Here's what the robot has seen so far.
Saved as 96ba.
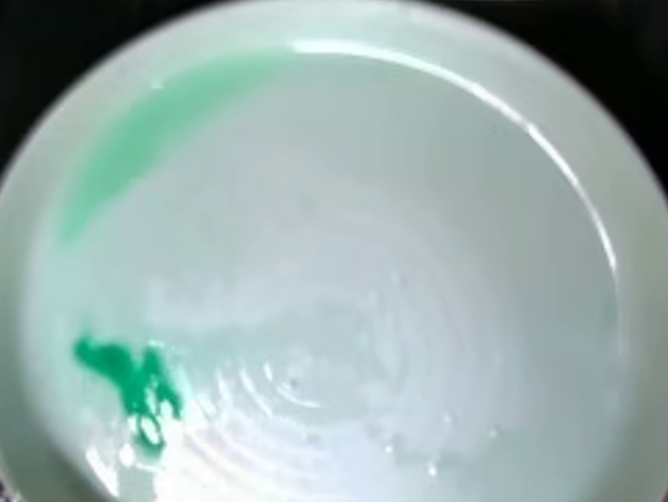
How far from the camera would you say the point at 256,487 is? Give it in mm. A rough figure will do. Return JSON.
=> {"answer_mm": 253}
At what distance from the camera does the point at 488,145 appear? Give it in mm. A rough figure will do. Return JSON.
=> {"answer_mm": 228}
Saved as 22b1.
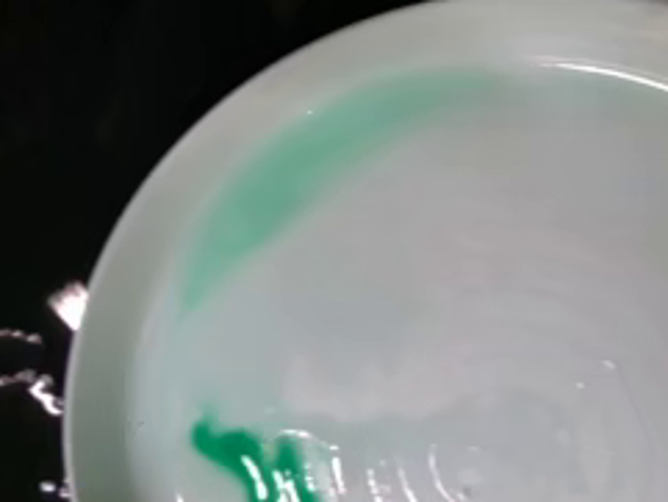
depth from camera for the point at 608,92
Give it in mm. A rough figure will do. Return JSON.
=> {"answer_mm": 174}
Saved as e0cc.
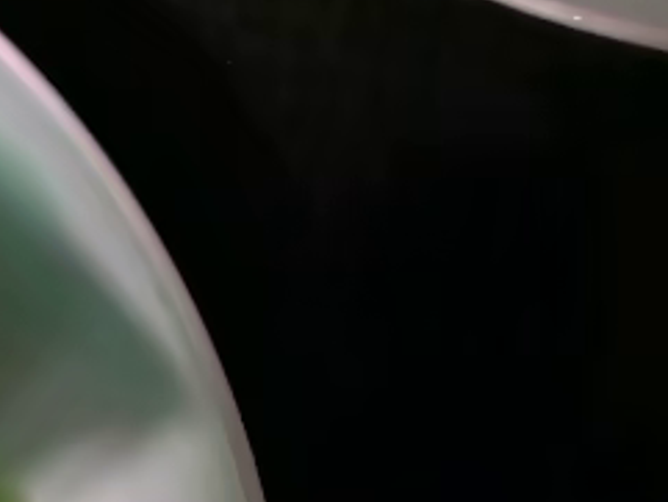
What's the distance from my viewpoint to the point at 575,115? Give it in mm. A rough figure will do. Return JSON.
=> {"answer_mm": 98}
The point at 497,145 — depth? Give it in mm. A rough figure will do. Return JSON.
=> {"answer_mm": 99}
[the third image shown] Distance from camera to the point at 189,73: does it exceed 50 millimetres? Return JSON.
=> {"answer": true}
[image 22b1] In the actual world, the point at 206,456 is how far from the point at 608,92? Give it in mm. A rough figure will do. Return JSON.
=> {"answer_mm": 113}
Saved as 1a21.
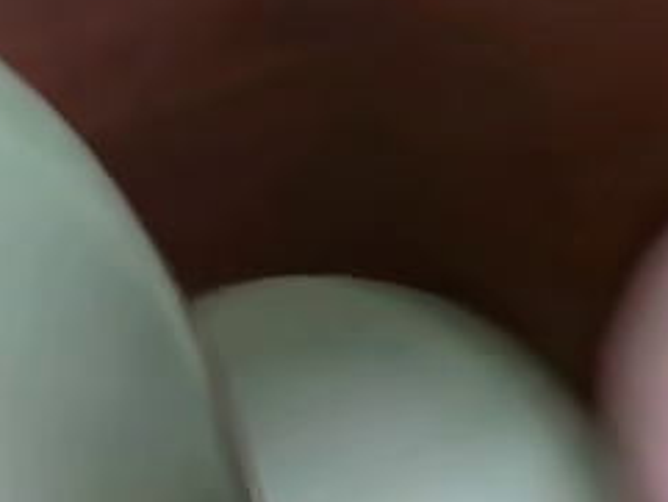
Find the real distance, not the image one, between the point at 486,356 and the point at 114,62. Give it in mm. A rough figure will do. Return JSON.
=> {"answer_mm": 217}
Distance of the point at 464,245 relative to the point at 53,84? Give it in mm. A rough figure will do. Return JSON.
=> {"answer_mm": 206}
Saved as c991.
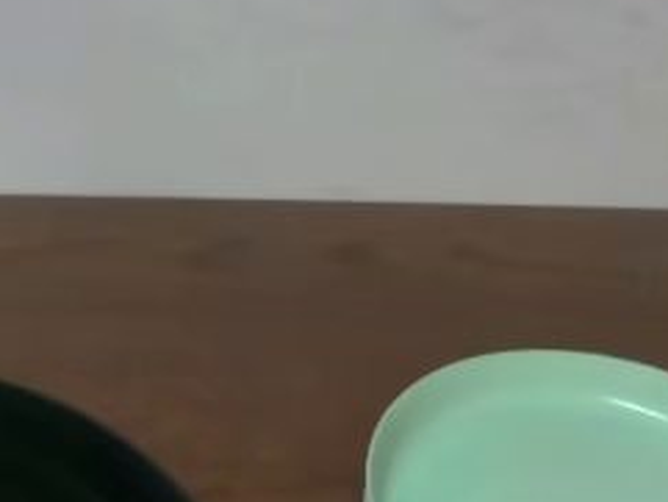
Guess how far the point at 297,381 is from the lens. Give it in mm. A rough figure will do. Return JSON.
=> {"answer_mm": 430}
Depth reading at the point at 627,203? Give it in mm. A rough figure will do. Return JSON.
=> {"answer_mm": 657}
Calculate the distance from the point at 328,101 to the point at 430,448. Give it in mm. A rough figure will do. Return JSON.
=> {"answer_mm": 291}
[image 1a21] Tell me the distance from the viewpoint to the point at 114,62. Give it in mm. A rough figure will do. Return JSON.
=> {"answer_mm": 409}
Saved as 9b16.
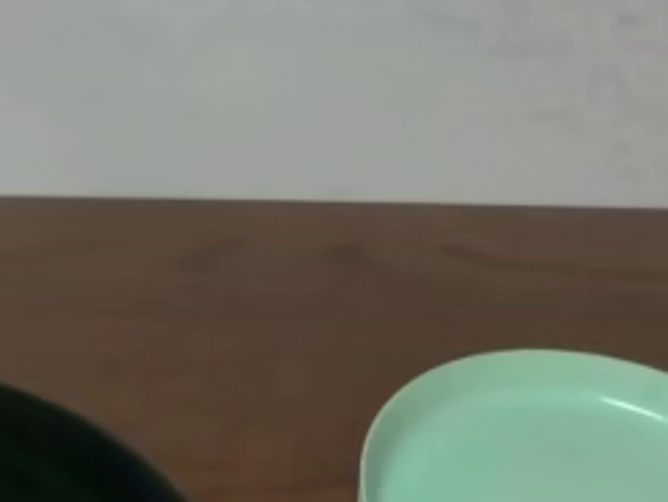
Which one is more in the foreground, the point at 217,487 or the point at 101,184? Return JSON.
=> {"answer": "point at 217,487"}
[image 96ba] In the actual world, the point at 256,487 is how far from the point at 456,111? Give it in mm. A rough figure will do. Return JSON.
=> {"answer_mm": 117}
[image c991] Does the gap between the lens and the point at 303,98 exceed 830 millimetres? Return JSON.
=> {"answer": false}
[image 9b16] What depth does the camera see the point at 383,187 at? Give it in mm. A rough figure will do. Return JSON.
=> {"answer_mm": 624}
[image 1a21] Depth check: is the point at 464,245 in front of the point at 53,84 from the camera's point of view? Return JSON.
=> {"answer": true}
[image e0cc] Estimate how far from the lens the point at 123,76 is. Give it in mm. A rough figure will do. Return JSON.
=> {"answer_mm": 106}
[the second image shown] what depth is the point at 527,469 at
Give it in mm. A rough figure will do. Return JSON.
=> {"answer_mm": 191}
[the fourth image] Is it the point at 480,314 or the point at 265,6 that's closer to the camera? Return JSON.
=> {"answer": "point at 480,314"}
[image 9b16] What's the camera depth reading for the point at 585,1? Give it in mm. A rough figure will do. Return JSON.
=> {"answer_mm": 588}
